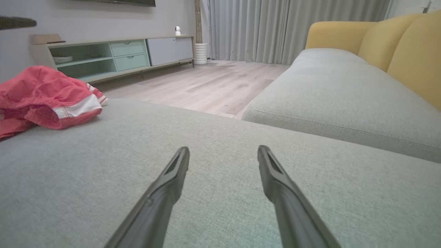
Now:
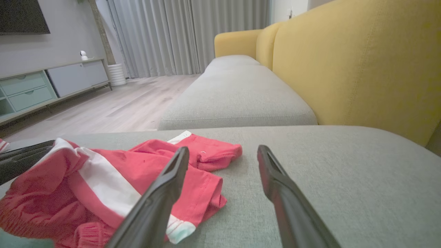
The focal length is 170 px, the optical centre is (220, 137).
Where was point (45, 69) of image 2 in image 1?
[146, 39]
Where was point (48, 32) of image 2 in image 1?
[154, 5]
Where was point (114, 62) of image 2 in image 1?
[201, 41]
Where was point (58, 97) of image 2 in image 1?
[151, 66]
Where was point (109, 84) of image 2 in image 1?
[192, 61]
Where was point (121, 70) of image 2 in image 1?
[206, 50]
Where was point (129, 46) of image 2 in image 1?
[217, 27]
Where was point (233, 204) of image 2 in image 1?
out of view
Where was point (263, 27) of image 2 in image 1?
[375, 19]
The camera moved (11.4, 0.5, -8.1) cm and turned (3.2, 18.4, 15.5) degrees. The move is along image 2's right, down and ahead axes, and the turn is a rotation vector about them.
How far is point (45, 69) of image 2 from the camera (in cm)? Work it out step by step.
Same point in image 1: (146, 39)
Lens distortion: too large to triangulate
Estimated depth ≈ 175.0 cm
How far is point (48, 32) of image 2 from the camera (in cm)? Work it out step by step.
Same point in image 1: (154, 5)
Lens distortion: too large to triangulate
Estimated depth ≈ 199.2 cm
